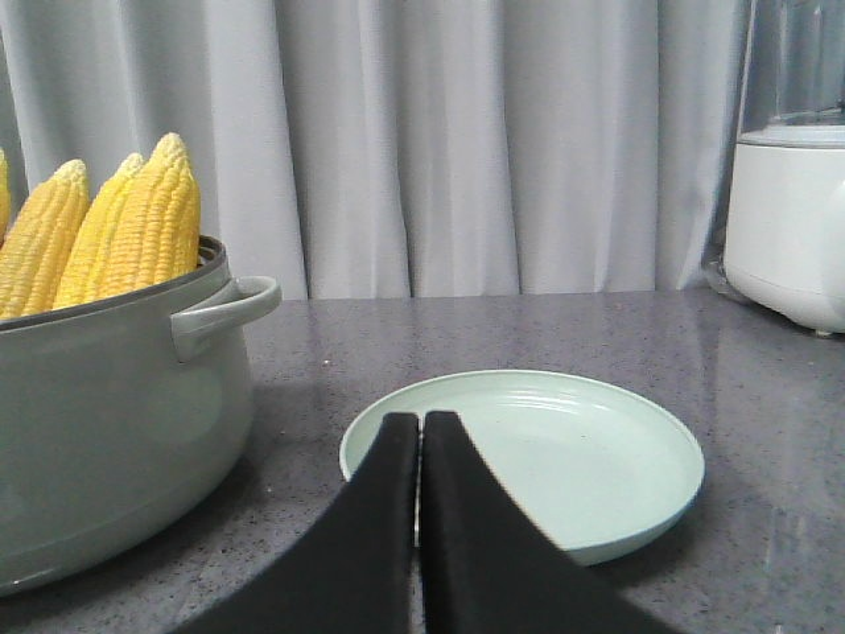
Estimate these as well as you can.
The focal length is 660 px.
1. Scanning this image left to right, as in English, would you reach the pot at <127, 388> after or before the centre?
before
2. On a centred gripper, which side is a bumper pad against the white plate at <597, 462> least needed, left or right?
left
